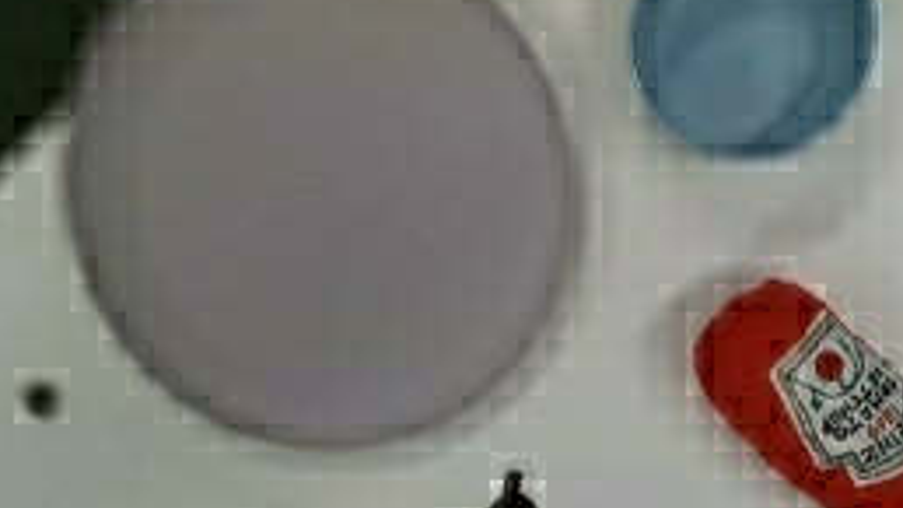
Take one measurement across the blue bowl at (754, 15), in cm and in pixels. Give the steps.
Real size ~ 10.9 cm
Edges: (631, 38), (876, 38)
Size in the image = 876 - 631 = 245 px
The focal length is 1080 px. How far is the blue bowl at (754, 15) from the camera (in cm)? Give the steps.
Distance = focal length * real size / size in the image = 1080 * 10.9 / 245 = 48.0 cm
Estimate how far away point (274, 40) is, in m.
0.449
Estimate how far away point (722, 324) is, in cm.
47.8
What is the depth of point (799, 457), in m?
0.467
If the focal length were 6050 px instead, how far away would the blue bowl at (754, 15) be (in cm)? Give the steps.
Distance = focal length * real size / size in the image = 6050 * 10.9 / 245 = 269.2 cm
